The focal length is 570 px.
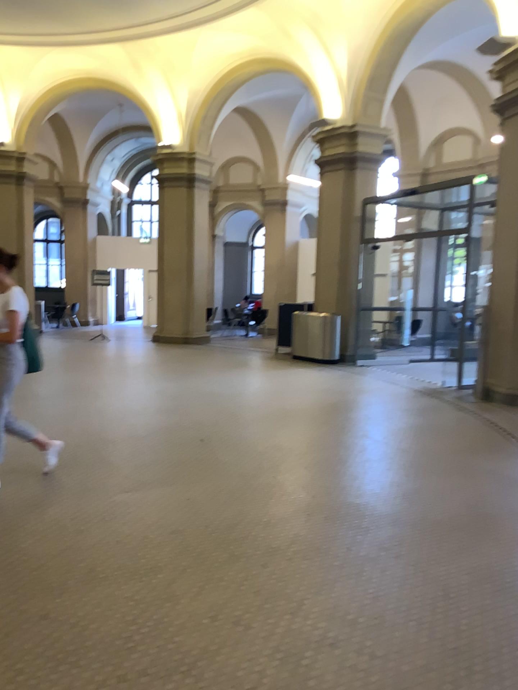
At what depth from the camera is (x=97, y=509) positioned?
12.5 feet

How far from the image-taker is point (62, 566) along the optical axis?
3061 mm

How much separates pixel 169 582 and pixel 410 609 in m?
1.20

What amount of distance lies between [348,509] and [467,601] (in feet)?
3.86

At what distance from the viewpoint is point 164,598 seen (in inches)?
109

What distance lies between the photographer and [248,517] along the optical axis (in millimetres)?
3748

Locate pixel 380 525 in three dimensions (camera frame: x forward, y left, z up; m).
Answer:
(3.70, -0.80, -1.22)

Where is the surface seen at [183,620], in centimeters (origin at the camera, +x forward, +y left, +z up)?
(261, 34, -130)

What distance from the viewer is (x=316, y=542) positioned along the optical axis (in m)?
3.43

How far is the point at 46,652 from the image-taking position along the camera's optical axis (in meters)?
2.36

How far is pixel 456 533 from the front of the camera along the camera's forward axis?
3635mm

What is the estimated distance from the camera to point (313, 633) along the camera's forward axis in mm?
2535

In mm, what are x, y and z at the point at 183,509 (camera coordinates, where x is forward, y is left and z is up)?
(3850, 503, -1163)

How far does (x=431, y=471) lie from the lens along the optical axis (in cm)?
477
